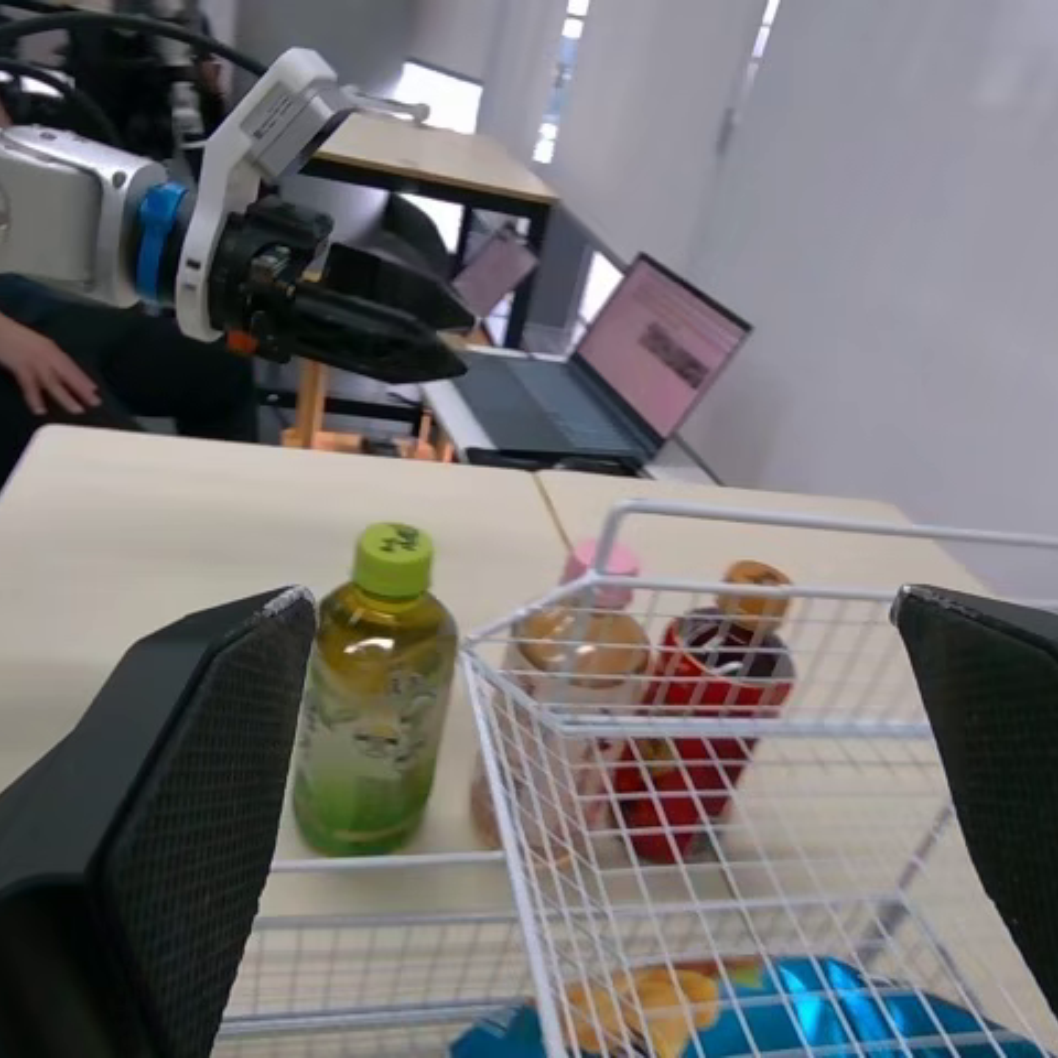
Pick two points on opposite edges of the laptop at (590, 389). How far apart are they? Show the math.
Real size ≈ 35.7 cm
Edges: (495, 445), (727, 309)
Size in pixels = √((727 − 495)² + (445 − 309)²) = 269 px
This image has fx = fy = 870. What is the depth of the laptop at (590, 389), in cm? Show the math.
Distance from the camera = focal length × real size / size in pixels = 870 × 35.7 / 269 = 115.5 cm
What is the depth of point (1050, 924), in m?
0.074
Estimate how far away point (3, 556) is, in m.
0.497
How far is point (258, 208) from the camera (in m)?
0.332
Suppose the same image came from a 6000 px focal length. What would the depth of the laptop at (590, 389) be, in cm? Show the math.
Distance from the camera = focal length × real size / size in pixels = 6000 × 35.7 / 269 = 796.3 cm
